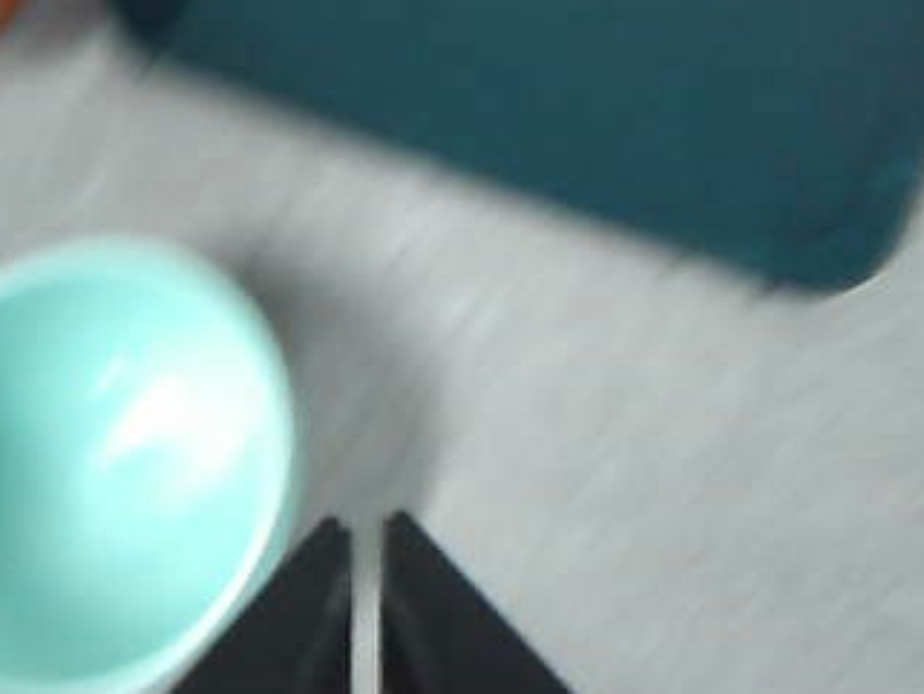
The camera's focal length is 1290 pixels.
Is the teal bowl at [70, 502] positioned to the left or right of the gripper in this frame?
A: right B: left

B

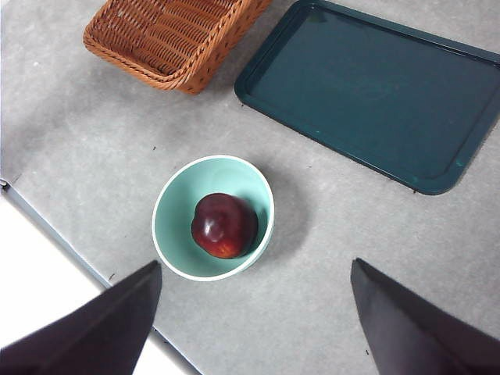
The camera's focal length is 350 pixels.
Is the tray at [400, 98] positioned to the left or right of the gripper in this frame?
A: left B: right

B

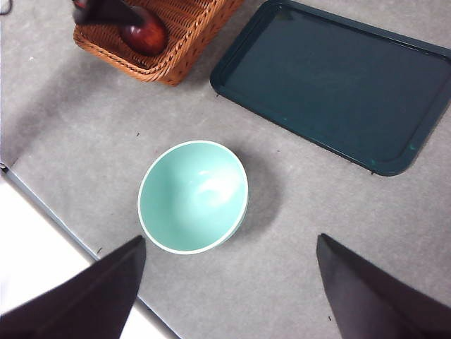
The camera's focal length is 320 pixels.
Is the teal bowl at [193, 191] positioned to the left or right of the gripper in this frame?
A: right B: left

B

